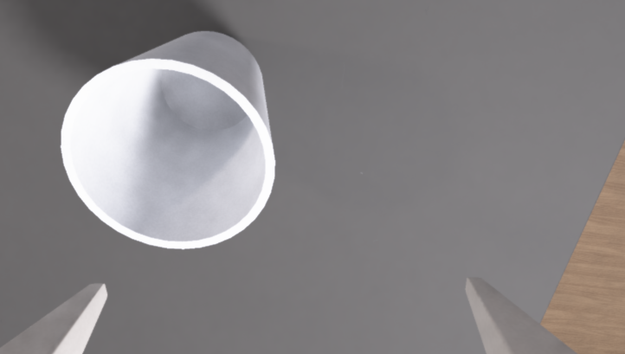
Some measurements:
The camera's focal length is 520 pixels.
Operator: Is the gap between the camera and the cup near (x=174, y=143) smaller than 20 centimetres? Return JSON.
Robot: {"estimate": false}
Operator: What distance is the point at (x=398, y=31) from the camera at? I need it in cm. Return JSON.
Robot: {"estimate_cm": 23.7}
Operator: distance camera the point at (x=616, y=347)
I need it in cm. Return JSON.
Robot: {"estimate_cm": 156.9}
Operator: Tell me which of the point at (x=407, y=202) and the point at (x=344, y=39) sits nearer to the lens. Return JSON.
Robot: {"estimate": "point at (x=344, y=39)"}
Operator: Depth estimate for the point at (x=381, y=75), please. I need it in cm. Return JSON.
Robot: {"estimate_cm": 24.6}
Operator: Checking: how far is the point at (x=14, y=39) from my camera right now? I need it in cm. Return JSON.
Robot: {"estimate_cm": 23.8}
